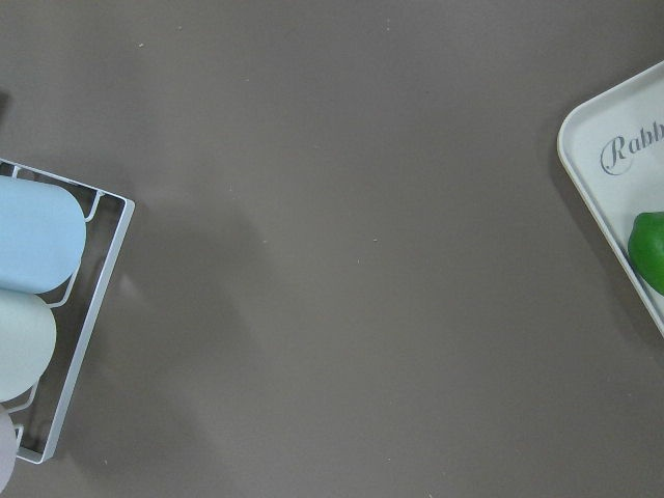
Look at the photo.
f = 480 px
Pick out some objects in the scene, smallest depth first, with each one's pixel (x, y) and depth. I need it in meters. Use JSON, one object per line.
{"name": "light blue cup", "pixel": [43, 226], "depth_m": 0.297}
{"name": "white cup", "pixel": [27, 325], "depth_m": 0.305}
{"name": "white cup", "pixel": [8, 440], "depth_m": 0.309}
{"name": "white tray", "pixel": [611, 145], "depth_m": 0.380}
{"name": "white metal rack", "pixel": [44, 446], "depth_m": 0.396}

